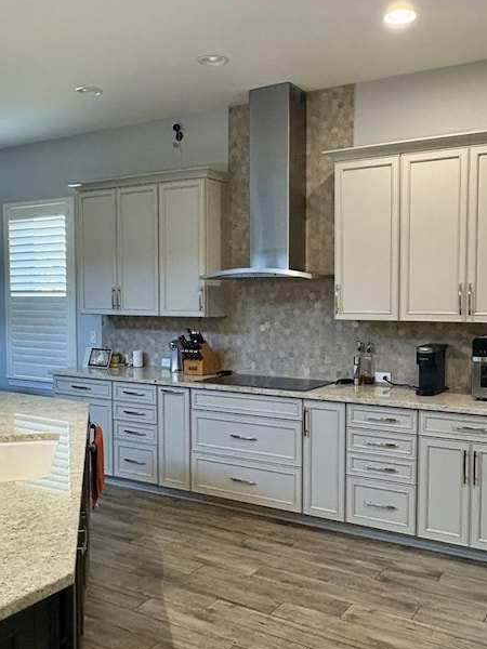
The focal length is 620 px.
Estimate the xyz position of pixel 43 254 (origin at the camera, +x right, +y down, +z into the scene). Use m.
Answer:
(-1.95, -0.68, 6.17)

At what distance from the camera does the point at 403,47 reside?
3679mm

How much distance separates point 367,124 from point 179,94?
140 cm

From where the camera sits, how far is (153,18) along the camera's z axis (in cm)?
335

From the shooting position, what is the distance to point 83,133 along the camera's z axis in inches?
230

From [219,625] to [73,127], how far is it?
442 centimetres

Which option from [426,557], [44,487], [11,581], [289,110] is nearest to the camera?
[11,581]

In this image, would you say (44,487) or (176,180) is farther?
(176,180)

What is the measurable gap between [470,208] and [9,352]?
483 centimetres

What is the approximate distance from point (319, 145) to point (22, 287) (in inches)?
137

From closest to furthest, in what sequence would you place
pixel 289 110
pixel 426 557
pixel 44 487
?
1. pixel 44 487
2. pixel 426 557
3. pixel 289 110

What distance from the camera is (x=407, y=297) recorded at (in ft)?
12.7

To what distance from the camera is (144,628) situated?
9.25 ft

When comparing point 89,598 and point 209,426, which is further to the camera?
point 209,426

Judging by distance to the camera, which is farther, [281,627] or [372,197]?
[372,197]

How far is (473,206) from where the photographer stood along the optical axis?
361 centimetres

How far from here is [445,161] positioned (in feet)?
12.1

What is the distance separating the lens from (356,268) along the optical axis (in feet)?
13.3

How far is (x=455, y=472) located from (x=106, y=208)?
3.45 meters

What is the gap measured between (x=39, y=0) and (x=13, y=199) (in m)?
3.56

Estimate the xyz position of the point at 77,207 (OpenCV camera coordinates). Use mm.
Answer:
(-1520, -1076, 5768)

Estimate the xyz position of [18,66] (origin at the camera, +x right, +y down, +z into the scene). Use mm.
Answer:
(-1451, -1670, 4086)

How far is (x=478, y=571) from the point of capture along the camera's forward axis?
3.39 metres
